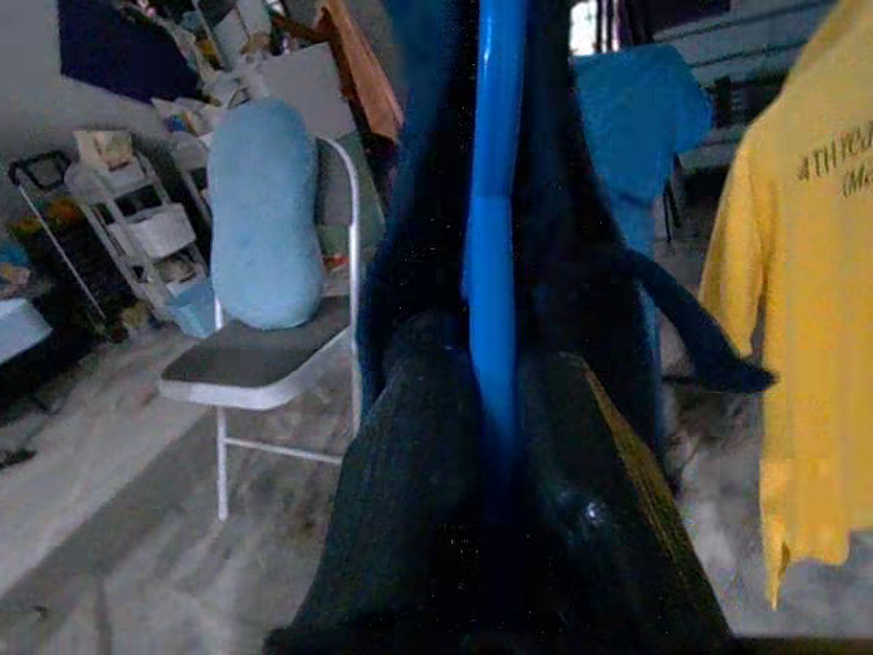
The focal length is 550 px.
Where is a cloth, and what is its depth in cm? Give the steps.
Location: (268, 269)
Opposite edges: (261, 100), (270, 327)
Apparent size = √((270 − 261)² + (327 − 100)²) = 227 px
Physical size ≈ 43.1 cm
Depth = focal length × physical size ÷ apparent size = 550 × 43.1 ÷ 227 = 104.4 cm
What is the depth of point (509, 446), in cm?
7.1
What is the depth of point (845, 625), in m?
0.727
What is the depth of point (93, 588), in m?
1.158
